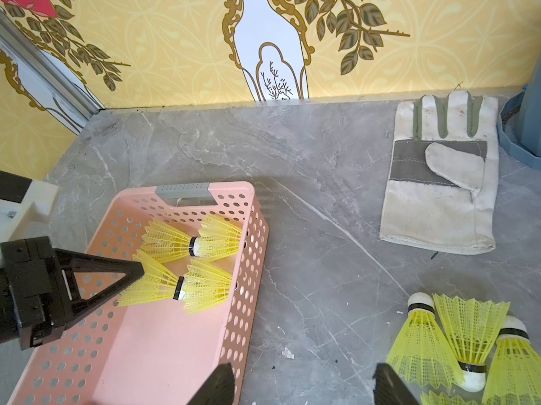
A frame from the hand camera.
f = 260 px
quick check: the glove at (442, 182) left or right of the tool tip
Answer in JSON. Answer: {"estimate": "right"}
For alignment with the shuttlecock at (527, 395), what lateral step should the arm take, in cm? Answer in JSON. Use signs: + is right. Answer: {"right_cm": 18.0}
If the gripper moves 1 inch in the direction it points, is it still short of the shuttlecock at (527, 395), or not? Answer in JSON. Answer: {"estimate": true}
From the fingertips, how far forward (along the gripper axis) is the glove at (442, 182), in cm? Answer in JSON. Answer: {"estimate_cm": 28.2}
